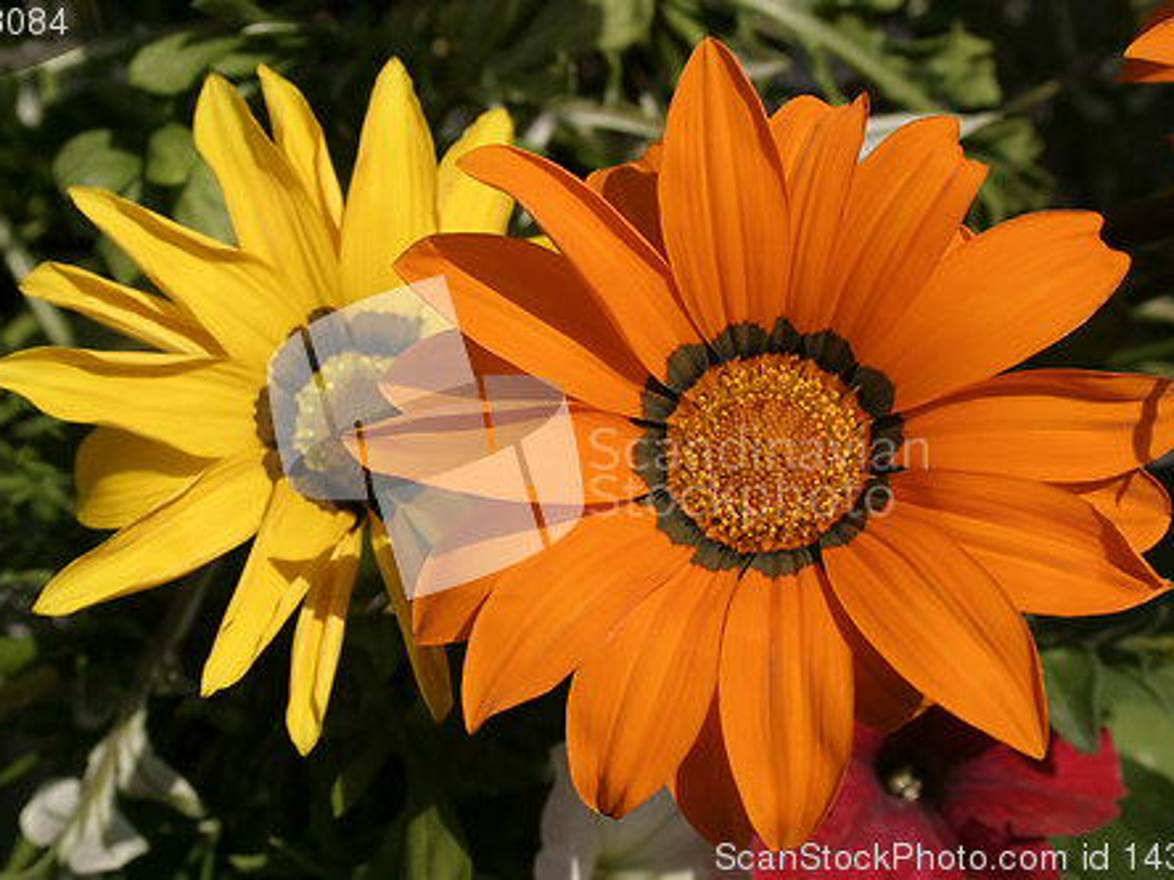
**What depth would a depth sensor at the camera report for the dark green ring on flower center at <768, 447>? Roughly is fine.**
18 cm

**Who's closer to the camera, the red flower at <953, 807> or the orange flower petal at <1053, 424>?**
the orange flower petal

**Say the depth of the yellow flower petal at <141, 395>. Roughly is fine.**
17 cm

